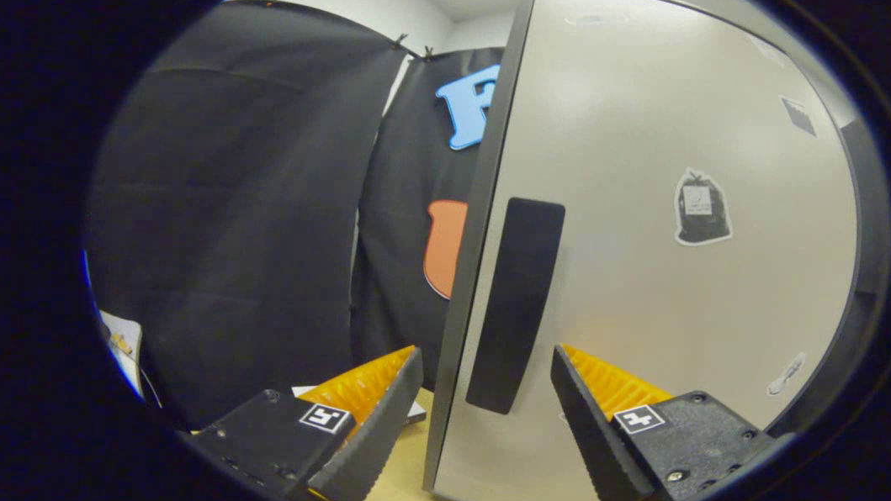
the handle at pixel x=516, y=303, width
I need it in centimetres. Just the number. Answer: 2.7
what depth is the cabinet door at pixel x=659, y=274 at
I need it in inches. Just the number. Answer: 5.0
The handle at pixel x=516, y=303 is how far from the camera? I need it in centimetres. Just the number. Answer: 12.8
